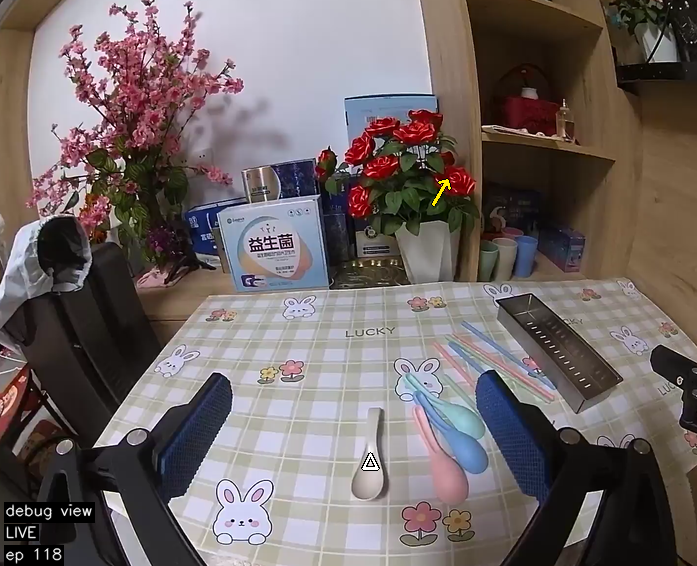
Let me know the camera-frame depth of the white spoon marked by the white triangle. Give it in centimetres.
about 30.7 centimetres
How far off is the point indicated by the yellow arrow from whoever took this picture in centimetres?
about 52.1 centimetres
